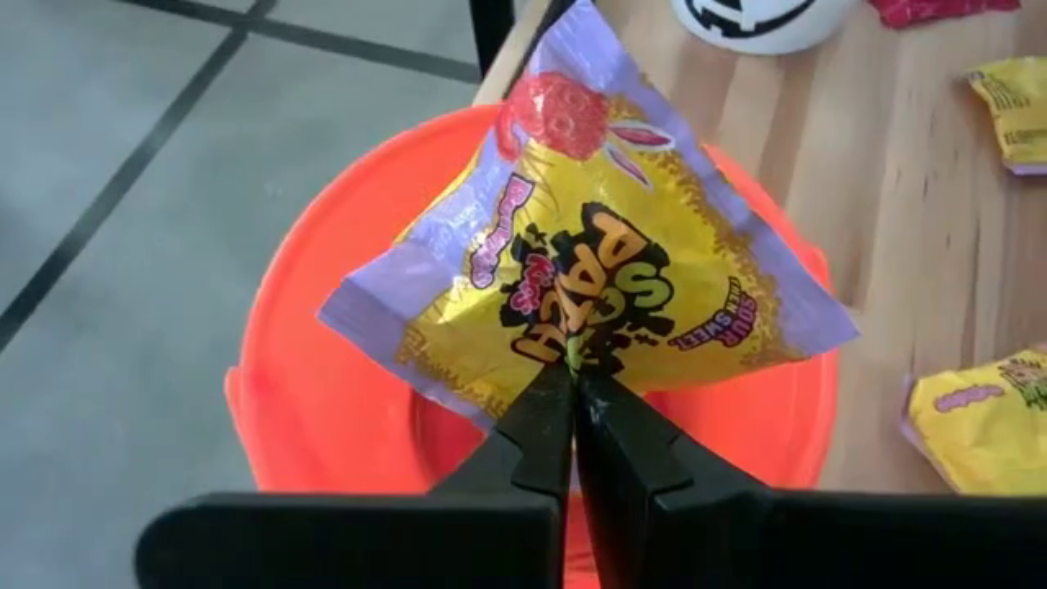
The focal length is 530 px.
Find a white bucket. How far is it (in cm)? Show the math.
Pixel: (769, 26)
Edges: (686, 26), (840, 26)
Span in pixels = 840 - 686 = 154 px
True span ≈ 8.7 cm
Distance from the camera = focal length · true span / span in pixels = 530 · 8.7 / 154 = 29.9 cm
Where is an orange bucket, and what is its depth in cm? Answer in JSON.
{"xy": [344, 434], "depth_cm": 15.4}
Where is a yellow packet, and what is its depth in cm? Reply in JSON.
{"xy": [1008, 82], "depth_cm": 28.2}
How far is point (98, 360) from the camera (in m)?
1.224
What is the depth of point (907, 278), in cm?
25.1
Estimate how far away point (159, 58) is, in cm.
163.4
